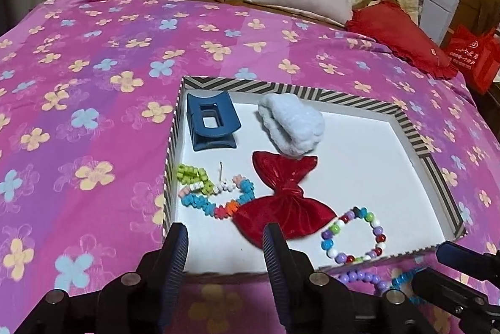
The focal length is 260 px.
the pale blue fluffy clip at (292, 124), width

5.9 centimeters.

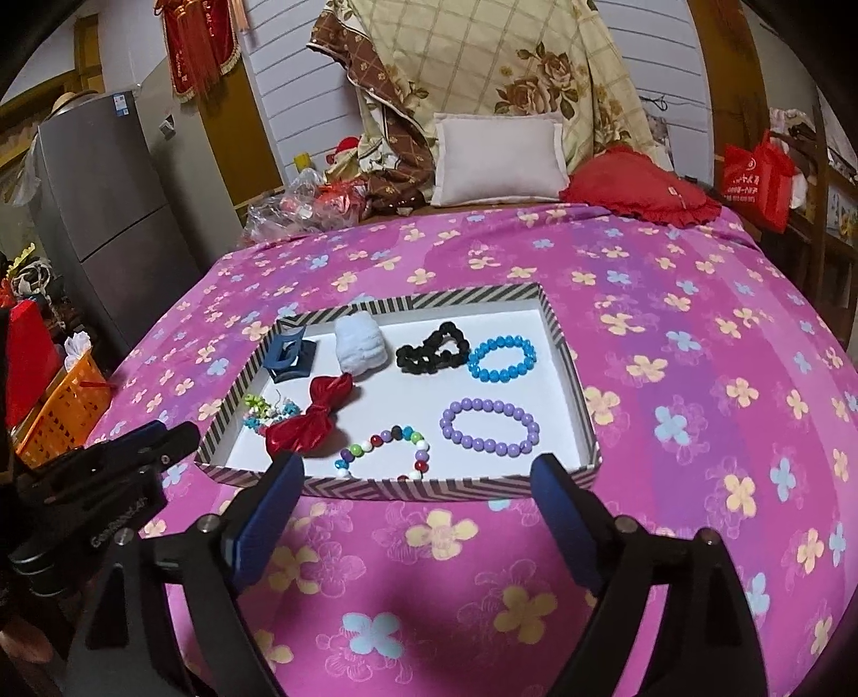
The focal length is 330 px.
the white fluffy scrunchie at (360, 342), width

5.0 centimeters.

